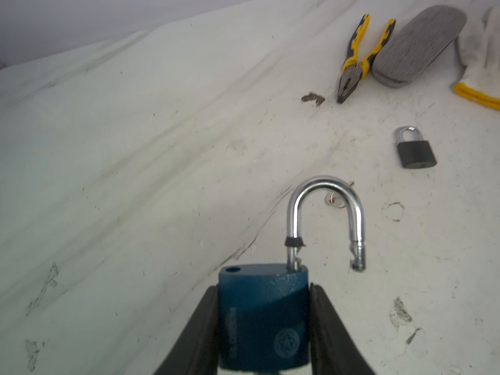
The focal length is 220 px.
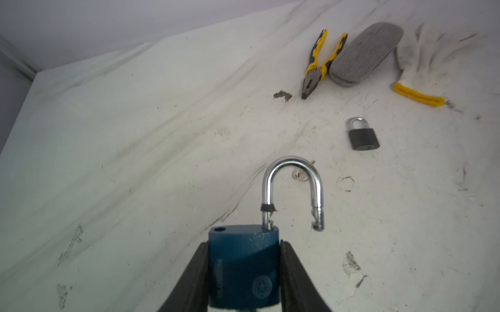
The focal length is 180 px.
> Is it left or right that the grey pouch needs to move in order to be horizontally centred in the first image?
Left.
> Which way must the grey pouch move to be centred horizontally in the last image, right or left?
Left.
